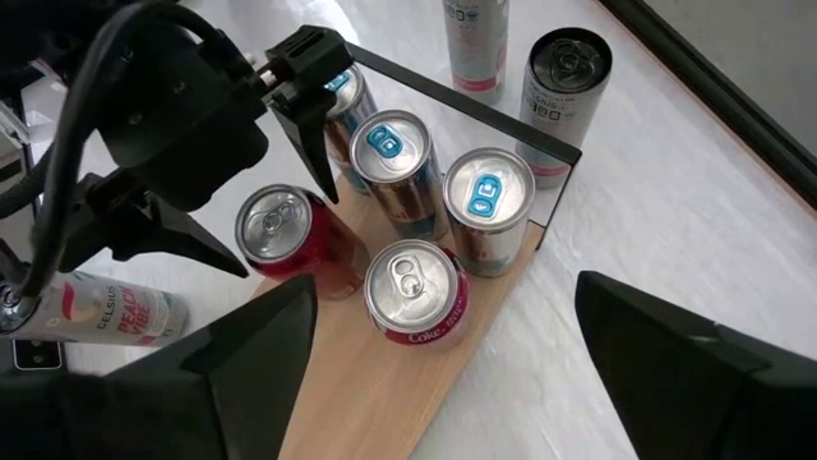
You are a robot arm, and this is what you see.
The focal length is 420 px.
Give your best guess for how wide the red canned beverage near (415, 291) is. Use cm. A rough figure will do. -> 6
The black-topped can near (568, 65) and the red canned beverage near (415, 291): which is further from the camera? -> black-topped can
